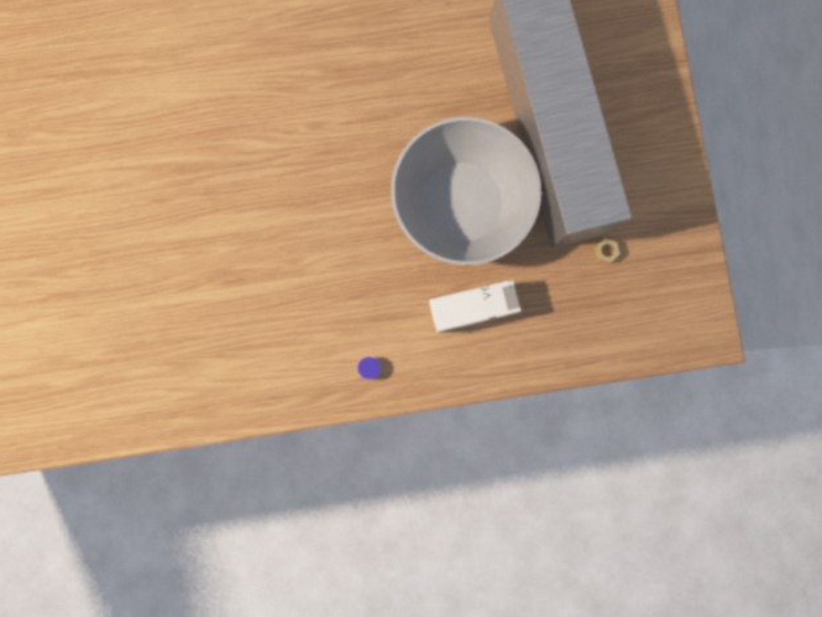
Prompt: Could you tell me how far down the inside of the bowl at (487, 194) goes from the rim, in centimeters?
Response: 5.7

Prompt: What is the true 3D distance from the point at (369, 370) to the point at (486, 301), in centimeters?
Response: 12.0

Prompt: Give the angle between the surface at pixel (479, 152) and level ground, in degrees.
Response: 60

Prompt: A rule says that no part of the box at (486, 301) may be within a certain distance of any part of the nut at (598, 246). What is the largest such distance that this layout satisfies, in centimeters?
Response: 8.4

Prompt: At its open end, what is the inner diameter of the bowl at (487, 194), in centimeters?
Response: 12.4

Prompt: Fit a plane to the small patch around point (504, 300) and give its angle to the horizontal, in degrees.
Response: 0

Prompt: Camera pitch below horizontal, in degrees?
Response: 86

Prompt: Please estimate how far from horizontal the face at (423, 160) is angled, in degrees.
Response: 62

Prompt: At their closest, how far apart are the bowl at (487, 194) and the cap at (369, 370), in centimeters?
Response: 10.7

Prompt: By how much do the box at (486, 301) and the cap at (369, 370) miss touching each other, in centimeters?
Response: 5.9

